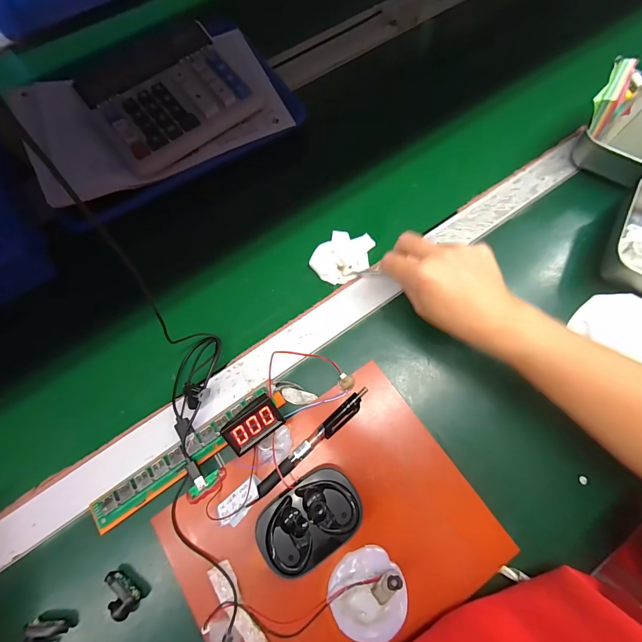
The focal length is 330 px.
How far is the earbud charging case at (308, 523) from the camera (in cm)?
27.9
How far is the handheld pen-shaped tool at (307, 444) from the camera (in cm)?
30.3
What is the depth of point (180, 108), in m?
0.397
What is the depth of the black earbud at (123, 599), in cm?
29.4
